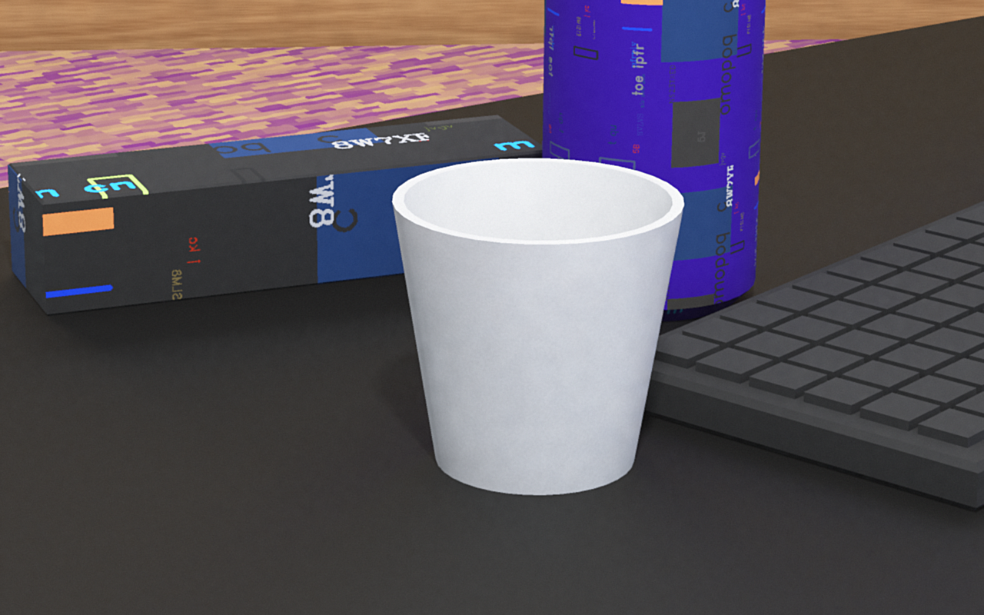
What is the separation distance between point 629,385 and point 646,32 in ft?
0.483

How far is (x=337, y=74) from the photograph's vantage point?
367.4cm

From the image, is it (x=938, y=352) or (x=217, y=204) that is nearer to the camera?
(x=938, y=352)

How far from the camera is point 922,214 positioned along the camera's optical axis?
1106mm

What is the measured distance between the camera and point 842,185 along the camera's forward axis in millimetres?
1139

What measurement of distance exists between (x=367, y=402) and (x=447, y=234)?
108mm

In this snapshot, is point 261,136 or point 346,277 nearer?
point 346,277

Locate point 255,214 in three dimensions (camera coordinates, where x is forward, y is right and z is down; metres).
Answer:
(1.011, -0.076, -0.030)

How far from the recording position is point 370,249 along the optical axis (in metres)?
1.030

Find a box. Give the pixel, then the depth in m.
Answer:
(229, 212), 1.008 m

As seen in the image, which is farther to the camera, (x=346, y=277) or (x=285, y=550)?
(x=346, y=277)

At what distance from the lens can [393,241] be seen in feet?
3.387

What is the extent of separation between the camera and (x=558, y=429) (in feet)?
2.789

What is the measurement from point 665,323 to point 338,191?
0.116 m

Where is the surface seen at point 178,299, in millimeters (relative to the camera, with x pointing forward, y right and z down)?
(1011, -101, -3)

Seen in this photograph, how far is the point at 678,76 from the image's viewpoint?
0.964m

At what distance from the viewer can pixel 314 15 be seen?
3782mm

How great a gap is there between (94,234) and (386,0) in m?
2.812
